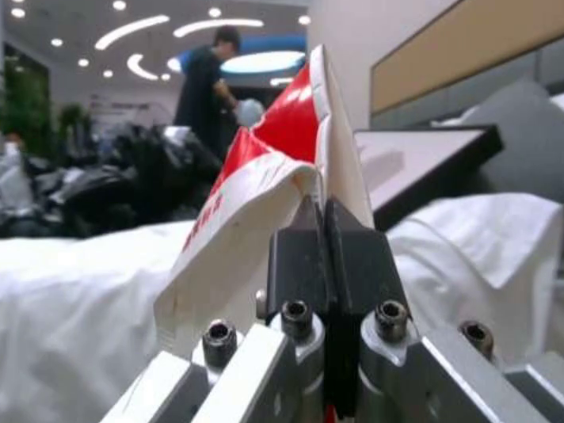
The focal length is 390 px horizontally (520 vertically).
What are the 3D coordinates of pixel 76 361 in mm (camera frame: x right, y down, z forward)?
(-211, 115, 395)

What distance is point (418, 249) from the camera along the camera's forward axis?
0.456m

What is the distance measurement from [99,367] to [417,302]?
351mm

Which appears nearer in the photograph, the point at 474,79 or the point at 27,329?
the point at 27,329

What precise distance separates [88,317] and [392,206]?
0.416m

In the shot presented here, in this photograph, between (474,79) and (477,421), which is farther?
(474,79)

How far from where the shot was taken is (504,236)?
16.73 inches

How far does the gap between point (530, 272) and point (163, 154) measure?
2.897 ft

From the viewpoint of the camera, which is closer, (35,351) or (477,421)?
(477,421)

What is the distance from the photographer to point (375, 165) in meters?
0.867

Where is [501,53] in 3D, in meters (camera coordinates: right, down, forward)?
(0.664, -0.360, 1.152)

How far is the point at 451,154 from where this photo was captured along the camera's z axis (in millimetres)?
575

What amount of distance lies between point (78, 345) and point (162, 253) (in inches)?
6.79

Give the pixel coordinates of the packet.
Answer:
[254, 192]

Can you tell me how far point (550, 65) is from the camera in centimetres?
97.1

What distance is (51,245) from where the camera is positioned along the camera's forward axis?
1.764ft

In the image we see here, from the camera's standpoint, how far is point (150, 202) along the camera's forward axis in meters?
1.010

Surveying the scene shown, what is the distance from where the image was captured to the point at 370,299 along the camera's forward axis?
98 mm
